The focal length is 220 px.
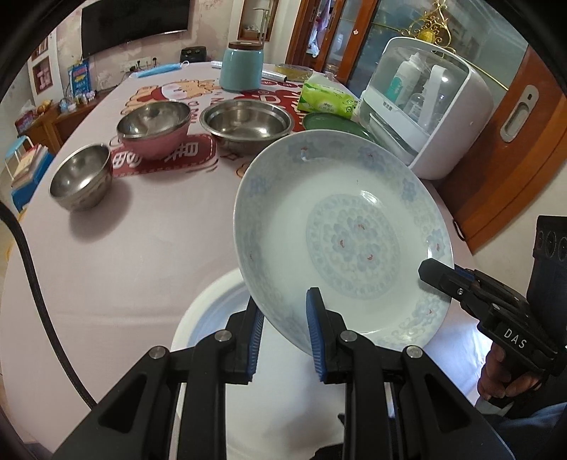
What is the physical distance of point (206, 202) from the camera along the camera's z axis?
10.41 inches

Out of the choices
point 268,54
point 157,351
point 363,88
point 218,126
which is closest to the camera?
point 157,351

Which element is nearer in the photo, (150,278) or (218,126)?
(150,278)

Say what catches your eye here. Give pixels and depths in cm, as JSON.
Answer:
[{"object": "white sterilizer", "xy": [425, 106], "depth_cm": 27.8}, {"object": "patterned plate", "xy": [340, 234], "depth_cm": 15.5}, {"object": "plain white plate", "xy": [213, 311], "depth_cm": 18.0}]

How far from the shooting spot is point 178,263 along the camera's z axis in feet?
0.706

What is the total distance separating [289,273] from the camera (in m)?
0.134

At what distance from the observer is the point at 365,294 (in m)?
0.143

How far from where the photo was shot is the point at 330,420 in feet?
0.512

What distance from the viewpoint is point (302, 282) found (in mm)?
135

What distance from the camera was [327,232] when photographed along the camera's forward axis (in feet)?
0.502

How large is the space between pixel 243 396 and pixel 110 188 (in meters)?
0.324

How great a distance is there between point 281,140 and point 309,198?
0.155 feet

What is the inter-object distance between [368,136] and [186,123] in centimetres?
37.7

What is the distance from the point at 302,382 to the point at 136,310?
0.590 ft

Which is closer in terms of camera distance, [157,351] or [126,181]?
[157,351]

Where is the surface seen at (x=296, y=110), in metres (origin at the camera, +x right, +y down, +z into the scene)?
(0.034, -0.311, 0.455)

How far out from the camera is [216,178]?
288mm

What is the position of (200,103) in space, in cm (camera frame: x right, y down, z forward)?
(-18.9, -31.5, 40.7)
